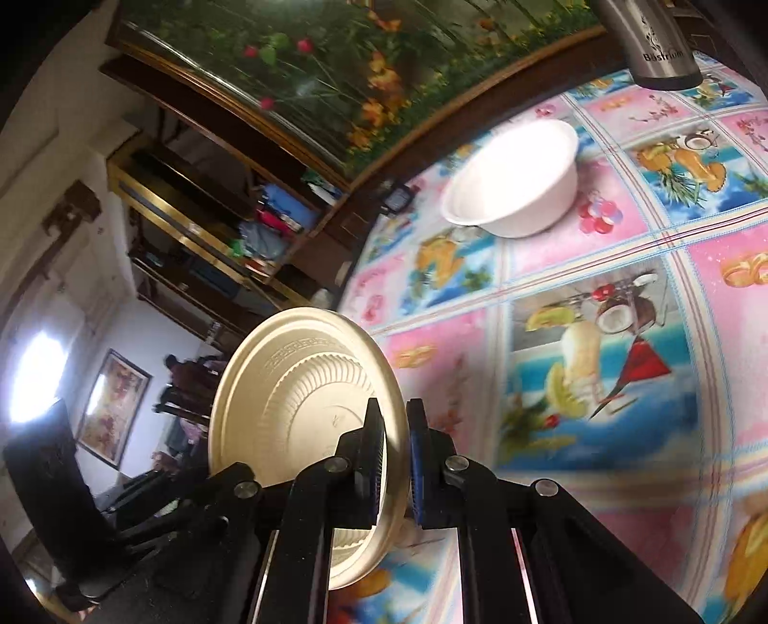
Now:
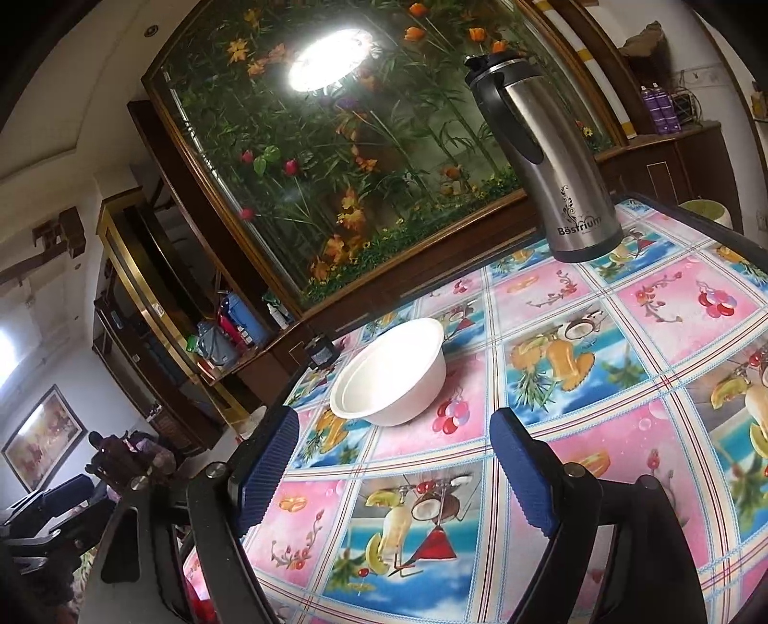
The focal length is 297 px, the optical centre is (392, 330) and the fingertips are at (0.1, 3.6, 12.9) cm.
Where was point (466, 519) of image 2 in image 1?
[668, 323]
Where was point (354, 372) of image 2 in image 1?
[465, 181]
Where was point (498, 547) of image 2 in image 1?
[713, 352]
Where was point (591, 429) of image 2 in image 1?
[751, 229]
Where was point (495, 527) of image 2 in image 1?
[702, 329]
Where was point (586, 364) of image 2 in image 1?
[719, 171]
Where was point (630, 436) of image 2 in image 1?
out of view
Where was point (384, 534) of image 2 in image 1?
[568, 362]
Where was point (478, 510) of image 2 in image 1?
[678, 311]
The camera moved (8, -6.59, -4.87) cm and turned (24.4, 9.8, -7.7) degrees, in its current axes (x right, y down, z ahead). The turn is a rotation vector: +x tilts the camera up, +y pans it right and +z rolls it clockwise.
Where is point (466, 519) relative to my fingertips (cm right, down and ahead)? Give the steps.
In image 1: (668, 323)
Lens distortion: too large to triangulate
Depth by eye: about 17.3 cm
Right of the camera: about 5.2 cm
Down from the camera: about 13.3 cm
From the fingertips = (right, down, depth) - fingertips = (5.2, 13.3, 17.3) - (0.1, 3.6, 12.9) = (5.1, 9.7, 4.4) cm
Between the fingers? no
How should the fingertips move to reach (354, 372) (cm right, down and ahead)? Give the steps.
In image 1: (465, 181)
Lens distortion: too large to triangulate
Depth by eye: about 37.7 cm
Right of the camera = (x - centre x) * depth / focal length = (354 - 392) * 37.7 / 297 = -4.8 cm
Down from the camera = (y - centre y) * depth / focal length = (372 - 330) * 37.7 / 297 = 5.3 cm
From the fingertips = (right, down, depth) - fingertips = (-4.8, 5.3, 37.7) - (0.1, 3.6, 12.9) = (-4.9, 1.7, 24.8) cm
Between the fingers? no
